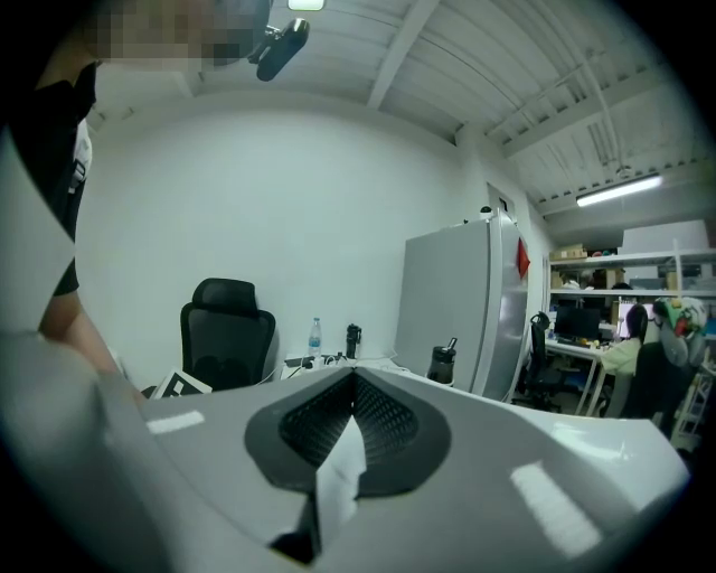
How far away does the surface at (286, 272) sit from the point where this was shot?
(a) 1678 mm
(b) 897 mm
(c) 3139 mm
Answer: b
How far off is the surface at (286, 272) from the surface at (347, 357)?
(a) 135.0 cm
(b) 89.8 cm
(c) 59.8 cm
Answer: c
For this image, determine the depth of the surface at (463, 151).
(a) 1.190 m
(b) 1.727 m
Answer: a
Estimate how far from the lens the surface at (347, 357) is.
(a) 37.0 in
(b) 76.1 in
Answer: a
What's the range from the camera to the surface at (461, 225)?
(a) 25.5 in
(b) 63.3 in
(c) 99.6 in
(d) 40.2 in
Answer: a
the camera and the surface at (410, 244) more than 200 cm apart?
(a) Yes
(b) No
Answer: b
